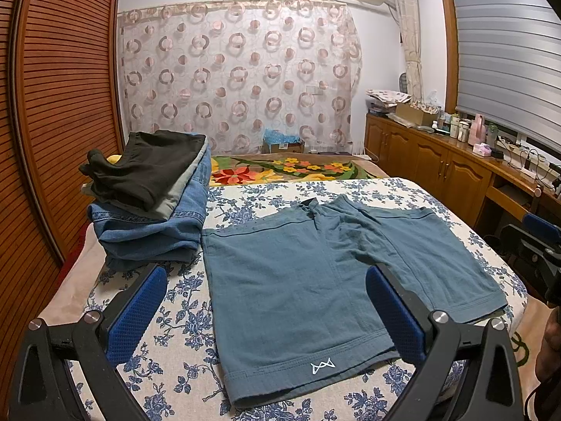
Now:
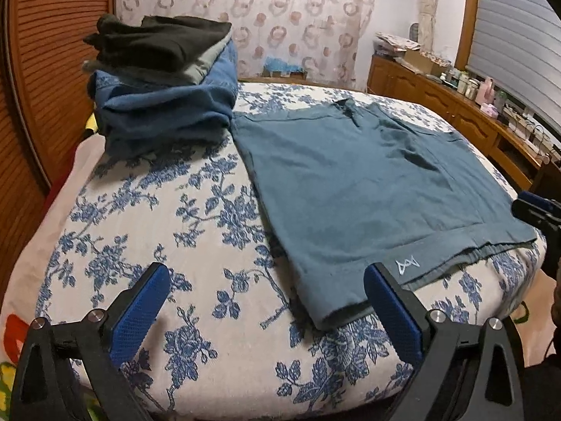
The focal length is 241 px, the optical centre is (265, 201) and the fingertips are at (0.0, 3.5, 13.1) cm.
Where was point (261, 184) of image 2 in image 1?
[215, 302]
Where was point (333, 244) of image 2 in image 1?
[262, 350]
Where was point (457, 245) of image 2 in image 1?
[384, 344]
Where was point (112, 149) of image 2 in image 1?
[110, 264]
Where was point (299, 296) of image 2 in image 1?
[225, 385]
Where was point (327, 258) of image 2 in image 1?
[253, 362]
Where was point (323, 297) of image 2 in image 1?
[237, 389]
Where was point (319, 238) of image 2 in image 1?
[252, 345]
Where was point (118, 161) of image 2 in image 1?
[116, 272]
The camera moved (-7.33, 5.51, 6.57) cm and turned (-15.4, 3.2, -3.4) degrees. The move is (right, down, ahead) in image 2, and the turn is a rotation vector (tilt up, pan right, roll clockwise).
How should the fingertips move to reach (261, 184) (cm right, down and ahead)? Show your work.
Match in image 1: (215, 302)
Lens distortion: too large to triangulate
Depth ≈ 21.0 cm
Right of the camera = (x - centre x) * depth / focal length = (261 - 265) * 21.0 / 241 = -0.3 cm
Down from the camera = (y - centre y) * depth / focal length = (184 - 201) * 21.0 / 241 = -1.5 cm
From the fingertips = (right, down, depth) - fingertips = (-0.3, -1.5, 21.0) - (0.0, 3.5, 13.1) = (-0.3, -5.0, 7.9) cm
Between the fingers? no
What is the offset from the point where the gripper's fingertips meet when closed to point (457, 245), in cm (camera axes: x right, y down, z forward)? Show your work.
Match in image 1: (384, 344)
Lens distortion: too large to triangulate
Depth ≈ 16.7 cm
Right of the camera ≈ 17.8 cm
Down from the camera ≈ 4.0 cm
From the fingertips = (right, down, depth) - fingertips = (17.8, 4.0, 16.7) - (0.0, 3.5, 13.1) = (17.8, 0.5, 3.6) cm
Between the fingers? no
